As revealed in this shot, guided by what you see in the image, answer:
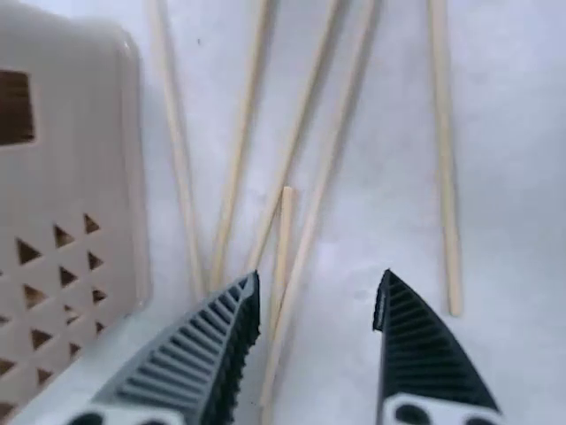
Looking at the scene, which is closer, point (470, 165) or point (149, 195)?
point (470, 165)

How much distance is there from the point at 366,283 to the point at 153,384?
0.394 ft

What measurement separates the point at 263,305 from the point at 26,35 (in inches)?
5.73

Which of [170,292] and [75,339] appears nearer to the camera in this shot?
[75,339]

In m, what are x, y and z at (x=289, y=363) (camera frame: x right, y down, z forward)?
(0.003, 0.076, 0.202)

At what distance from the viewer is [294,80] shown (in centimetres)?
17.4

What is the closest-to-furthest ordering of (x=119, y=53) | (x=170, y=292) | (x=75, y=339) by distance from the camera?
(x=75, y=339), (x=119, y=53), (x=170, y=292)

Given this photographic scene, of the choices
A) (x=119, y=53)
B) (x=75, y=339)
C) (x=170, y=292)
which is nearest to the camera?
(x=75, y=339)

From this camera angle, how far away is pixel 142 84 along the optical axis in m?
0.190

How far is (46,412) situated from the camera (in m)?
0.253

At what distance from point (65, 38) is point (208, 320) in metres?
0.117

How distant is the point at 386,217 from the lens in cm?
17.6

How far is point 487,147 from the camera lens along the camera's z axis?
0.161 m

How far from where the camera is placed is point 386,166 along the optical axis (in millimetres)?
172

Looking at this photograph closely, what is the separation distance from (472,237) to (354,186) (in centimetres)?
5.4

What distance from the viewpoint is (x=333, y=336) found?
7.62 inches

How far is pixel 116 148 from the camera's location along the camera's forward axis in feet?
0.598

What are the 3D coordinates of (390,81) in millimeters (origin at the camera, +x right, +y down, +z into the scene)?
(44, -54, 165)

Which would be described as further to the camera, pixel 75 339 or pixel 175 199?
pixel 175 199

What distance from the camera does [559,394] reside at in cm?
17.5

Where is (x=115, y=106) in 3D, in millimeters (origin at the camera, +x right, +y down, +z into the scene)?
(-76, -48, 182)

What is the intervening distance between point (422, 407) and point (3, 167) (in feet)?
0.439

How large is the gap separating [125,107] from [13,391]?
0.408 ft
